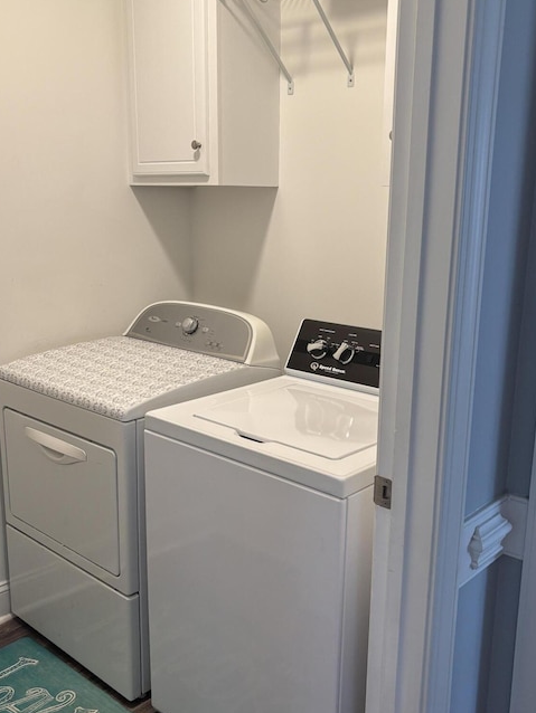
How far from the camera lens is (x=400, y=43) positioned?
1113 mm

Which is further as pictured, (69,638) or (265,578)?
(69,638)

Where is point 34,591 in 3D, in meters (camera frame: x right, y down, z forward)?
(-0.74, 0.75, 2.32)

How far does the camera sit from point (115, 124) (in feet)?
8.26

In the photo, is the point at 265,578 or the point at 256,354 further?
the point at 256,354

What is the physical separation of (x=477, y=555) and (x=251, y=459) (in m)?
0.52

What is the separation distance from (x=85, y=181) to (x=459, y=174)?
169cm

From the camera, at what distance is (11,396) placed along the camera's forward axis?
225 centimetres

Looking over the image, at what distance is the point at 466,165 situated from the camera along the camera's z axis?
1066 millimetres

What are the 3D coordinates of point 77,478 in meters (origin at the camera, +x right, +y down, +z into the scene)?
(-0.53, 0.34, 2.05)

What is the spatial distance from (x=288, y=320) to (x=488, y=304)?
4.77 ft

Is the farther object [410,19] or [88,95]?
[88,95]

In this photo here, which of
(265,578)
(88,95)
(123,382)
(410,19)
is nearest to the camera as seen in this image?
(410,19)

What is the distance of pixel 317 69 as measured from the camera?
7.71 feet

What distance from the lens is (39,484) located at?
2207mm

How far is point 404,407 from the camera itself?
1.19 metres

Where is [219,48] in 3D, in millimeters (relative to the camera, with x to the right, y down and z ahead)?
(-146, -935, 2236)

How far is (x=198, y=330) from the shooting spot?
2.44 meters

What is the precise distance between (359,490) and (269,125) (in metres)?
1.44

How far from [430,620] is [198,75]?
1.75 meters

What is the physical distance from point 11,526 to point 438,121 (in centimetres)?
191

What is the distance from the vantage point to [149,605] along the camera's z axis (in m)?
1.94

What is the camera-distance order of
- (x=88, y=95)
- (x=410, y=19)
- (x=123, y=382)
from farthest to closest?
1. (x=88, y=95)
2. (x=123, y=382)
3. (x=410, y=19)
